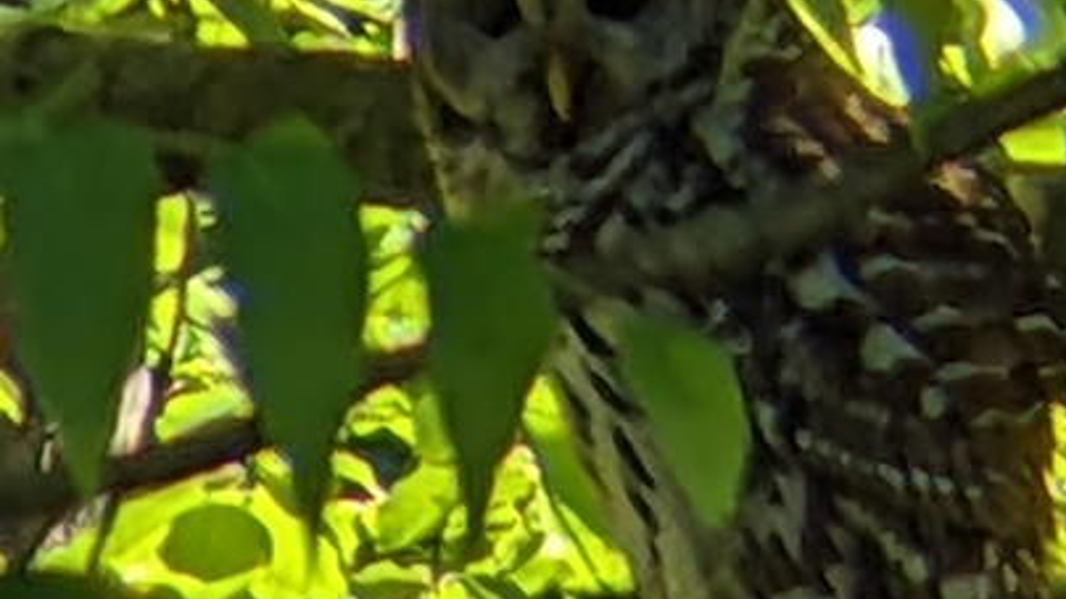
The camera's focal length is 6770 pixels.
Input: From the barred owl located at (824,362), how far is the green leaf located at (296,288)? I need it in meters. Return JSON.
Output: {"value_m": 0.94}
Input: I need to know which is nearer the camera, the barred owl or the green leaf located at (296,288). Return JSON.
Output: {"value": "green leaf"}
Input: Check the length of the green leaf located at (296,288). I need it in meters. Return JSON.
Output: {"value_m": 0.10}
